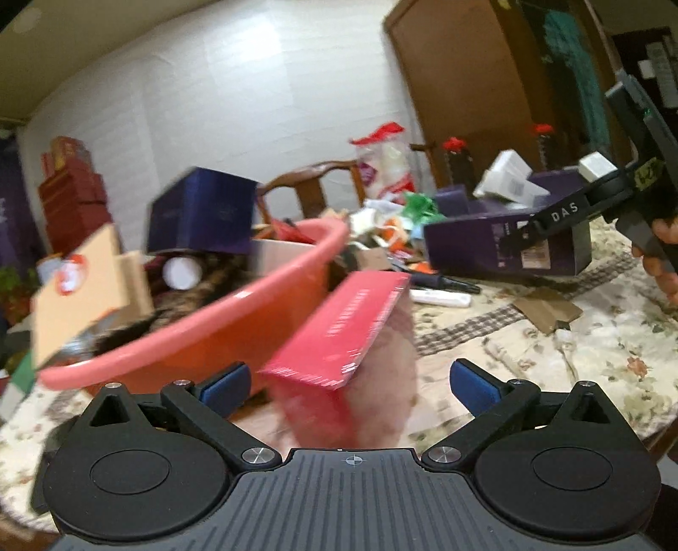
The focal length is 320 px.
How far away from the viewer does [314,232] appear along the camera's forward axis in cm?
34.0

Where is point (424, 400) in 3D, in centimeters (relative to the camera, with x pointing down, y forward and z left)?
(7.5, 19.2, -4.7)

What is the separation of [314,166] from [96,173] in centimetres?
120.8

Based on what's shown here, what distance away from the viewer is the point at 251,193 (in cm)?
23.3

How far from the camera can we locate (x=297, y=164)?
1453mm

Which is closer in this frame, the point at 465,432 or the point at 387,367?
the point at 465,432

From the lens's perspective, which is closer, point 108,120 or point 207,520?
point 207,520

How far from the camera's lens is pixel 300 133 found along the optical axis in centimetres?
141.6

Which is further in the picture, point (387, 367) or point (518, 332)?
point (518, 332)

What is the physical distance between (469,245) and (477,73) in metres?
1.148

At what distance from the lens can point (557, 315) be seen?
22.0 cm

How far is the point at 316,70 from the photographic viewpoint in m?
1.348

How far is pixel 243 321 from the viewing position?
0.182 meters

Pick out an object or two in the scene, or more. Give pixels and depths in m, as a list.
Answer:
- basin (237,305): 0.163 m
- red box (339,335): 0.127 m

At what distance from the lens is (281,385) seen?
11.6 cm

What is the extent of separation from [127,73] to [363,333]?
6.439 ft

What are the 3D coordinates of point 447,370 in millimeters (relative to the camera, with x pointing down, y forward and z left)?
(61, 212, -67)

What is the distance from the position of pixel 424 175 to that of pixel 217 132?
43.35 inches
